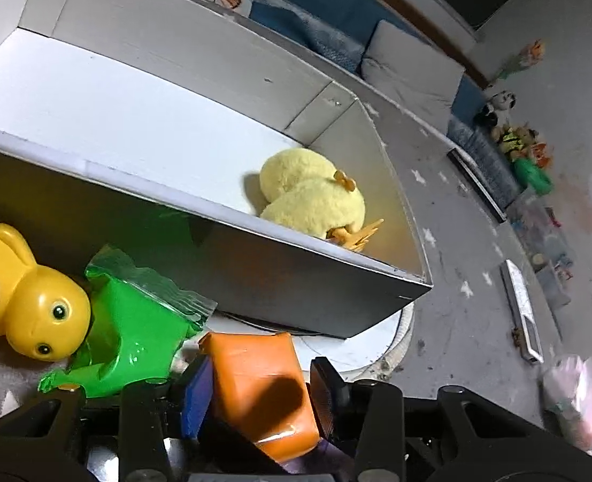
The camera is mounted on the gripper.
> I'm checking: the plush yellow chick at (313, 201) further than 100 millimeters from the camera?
Yep
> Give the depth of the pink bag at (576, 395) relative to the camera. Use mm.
359 millimeters
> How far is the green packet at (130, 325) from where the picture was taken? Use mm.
131 millimeters
